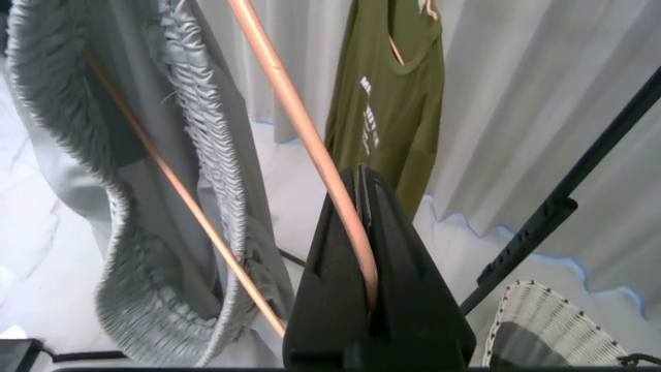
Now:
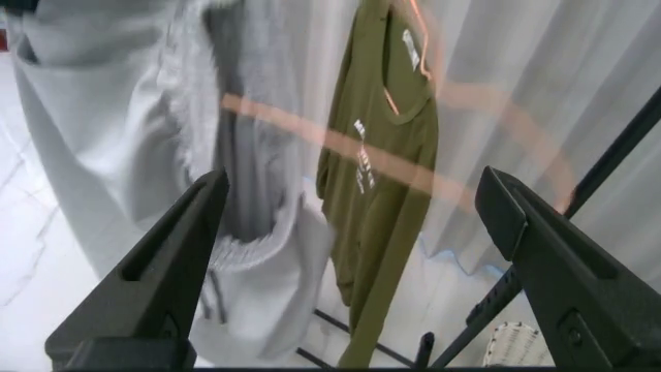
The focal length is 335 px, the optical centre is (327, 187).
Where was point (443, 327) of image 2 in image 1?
[455, 287]
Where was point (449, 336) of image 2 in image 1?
[461, 296]
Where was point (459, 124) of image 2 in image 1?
[470, 82]
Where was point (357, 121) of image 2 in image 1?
[363, 78]
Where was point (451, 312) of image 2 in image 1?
[462, 273]
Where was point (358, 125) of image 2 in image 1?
[365, 83]
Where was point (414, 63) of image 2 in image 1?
[421, 4]
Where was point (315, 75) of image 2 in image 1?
[318, 36]
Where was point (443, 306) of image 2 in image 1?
[454, 268]
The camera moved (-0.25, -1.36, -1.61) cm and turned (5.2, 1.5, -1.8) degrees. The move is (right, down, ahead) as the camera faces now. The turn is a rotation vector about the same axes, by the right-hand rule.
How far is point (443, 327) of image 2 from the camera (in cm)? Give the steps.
Same point in image 1: (455, 287)
Lens distortion: small
Without the rotation = (455, 287) rotated by (-5.2, -1.5, 1.8) degrees = (445, 324)
Disparity in y = 324 - 327 = -3 px, too small to triangulate
Depth by eye ≈ 120.8 cm
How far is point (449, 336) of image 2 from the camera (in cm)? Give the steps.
Same point in image 1: (461, 296)
Lens distortion: small
Without the rotation = (461, 296) rotated by (-5.2, -1.5, 1.8) degrees = (451, 334)
Disparity in x = 451 - 449 = 2 px, too small to triangulate
Depth by eye ≈ 118.3 cm
